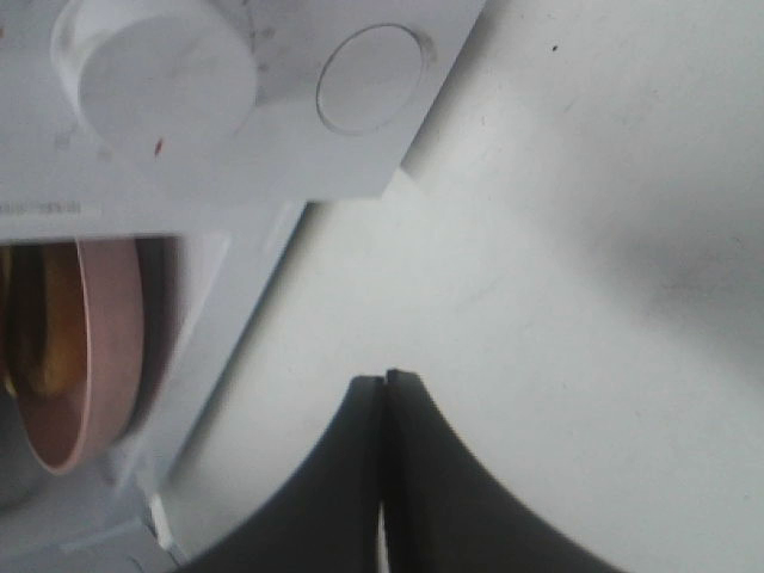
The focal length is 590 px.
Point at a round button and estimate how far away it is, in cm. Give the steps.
Location: (369, 76)
Edge pixels: (329, 127), (409, 30)
Span in pixels = sqrt((409 - 329)^2 + (127 - 30)^2) = 126 px
True span: about 3.4 cm
Depth = focal length * true span / span in pixels = 590 * 3.4 / 126 = 15.9 cm
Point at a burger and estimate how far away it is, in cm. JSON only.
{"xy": [30, 322], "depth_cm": 33.6}
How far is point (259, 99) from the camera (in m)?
0.151
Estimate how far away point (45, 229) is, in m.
0.145
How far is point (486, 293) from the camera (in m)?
0.203
